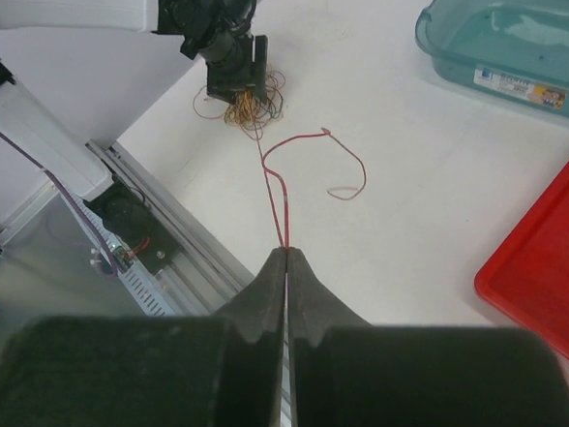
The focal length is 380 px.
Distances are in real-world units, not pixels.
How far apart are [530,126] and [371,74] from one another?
0.28 metres

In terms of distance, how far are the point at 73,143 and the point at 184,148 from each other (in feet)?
0.90

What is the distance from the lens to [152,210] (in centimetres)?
71.3

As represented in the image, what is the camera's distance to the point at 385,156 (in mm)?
611

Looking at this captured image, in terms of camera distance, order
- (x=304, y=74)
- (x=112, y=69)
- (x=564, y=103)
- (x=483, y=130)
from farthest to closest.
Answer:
(x=112, y=69) > (x=304, y=74) > (x=483, y=130) > (x=564, y=103)

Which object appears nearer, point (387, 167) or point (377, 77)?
point (387, 167)

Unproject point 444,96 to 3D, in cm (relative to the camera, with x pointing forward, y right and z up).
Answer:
(62.7, 26.9, 19.6)

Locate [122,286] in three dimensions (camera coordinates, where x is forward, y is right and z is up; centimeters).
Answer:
(65.7, -28.2, -12.6)

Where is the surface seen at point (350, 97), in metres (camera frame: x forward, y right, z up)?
(0.686, 0.121, 0.212)

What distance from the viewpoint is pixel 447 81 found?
0.64 meters

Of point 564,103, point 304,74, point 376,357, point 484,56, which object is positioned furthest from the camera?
point 304,74

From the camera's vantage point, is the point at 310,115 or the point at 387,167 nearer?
the point at 387,167

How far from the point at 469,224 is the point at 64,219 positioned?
75.5cm

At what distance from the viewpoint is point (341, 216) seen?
58.9cm

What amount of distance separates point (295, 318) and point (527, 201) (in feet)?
1.80

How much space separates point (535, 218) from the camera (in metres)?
0.43

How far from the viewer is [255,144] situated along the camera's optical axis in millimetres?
705

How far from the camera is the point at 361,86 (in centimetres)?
69.0

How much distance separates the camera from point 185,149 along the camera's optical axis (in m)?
0.76

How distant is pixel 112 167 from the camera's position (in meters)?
0.80

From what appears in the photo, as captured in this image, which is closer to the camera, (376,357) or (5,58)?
(376,357)

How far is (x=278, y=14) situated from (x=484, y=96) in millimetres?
503

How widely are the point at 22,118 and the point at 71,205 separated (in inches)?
14.53
